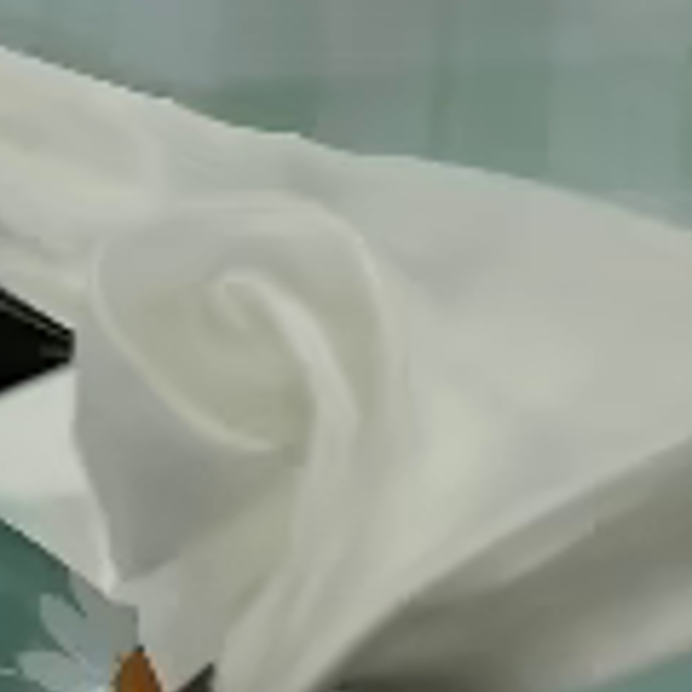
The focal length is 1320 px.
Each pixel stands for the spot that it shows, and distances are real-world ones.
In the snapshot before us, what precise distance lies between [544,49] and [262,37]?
97 mm

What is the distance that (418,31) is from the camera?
431 millimetres

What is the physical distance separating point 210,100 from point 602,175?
0.448ft

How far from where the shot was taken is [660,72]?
401 millimetres

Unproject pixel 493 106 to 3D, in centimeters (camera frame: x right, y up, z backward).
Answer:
(4.5, 7.3, -41.9)

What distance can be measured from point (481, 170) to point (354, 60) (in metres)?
0.06

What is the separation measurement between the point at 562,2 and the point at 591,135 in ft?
0.14

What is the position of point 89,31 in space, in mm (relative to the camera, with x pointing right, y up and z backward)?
(-93, 114, -482)

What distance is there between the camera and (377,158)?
0.43 metres

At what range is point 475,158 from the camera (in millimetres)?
419

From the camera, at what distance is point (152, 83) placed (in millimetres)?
466

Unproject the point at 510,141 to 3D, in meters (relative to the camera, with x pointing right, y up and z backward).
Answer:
(0.050, 0.062, -0.415)

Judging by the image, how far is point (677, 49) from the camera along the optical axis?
1.312 feet

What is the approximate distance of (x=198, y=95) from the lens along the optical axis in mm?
458

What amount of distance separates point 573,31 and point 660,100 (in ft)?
0.11

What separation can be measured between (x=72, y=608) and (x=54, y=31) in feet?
0.69

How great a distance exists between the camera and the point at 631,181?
0.40 meters

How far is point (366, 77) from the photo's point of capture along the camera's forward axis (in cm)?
43.6
